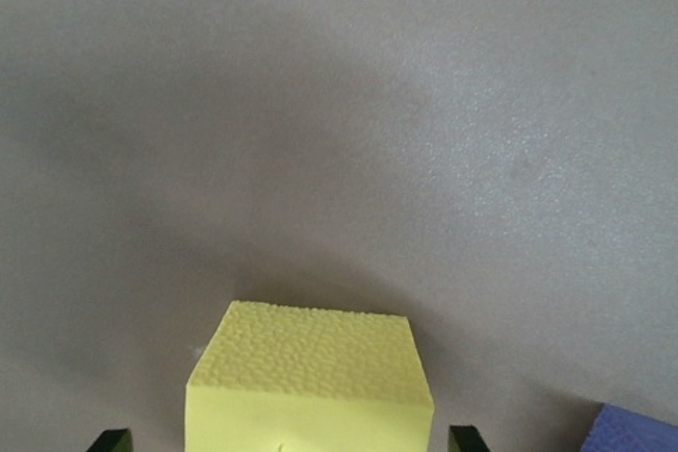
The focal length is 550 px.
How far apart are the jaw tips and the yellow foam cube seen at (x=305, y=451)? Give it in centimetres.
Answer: 3.4 centimetres
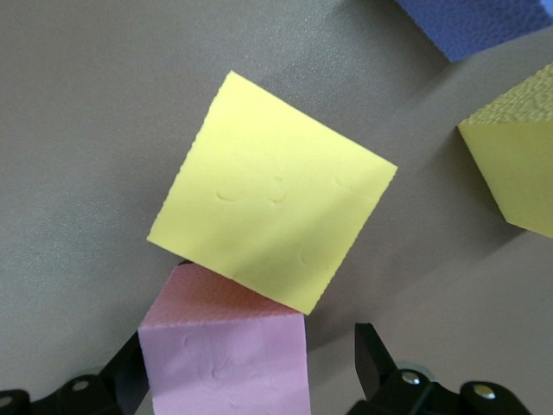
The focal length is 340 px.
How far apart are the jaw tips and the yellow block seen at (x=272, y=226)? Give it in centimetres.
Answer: 7.8 centimetres
